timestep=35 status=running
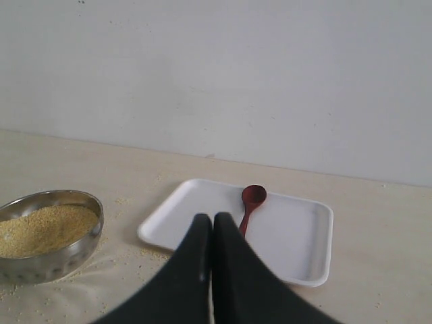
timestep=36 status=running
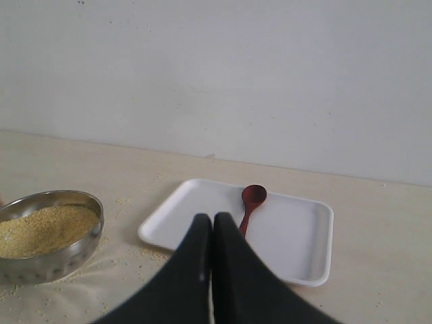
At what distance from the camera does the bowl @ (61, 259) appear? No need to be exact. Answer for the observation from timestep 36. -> 363 mm.
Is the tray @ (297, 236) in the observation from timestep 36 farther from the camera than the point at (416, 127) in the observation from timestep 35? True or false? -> False.
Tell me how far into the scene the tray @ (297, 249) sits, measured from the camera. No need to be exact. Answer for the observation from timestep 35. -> 463 mm.
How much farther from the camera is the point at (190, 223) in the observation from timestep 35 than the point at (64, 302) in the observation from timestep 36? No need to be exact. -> 138 mm.
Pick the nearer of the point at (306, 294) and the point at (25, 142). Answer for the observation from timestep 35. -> The point at (306, 294).
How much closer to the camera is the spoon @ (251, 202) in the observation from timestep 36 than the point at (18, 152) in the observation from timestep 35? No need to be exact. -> 212 mm.
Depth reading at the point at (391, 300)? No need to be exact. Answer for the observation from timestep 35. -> 386 mm.
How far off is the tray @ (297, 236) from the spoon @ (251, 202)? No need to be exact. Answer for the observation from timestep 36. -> 96 mm.
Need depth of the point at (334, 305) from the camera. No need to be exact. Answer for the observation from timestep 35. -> 378 mm.
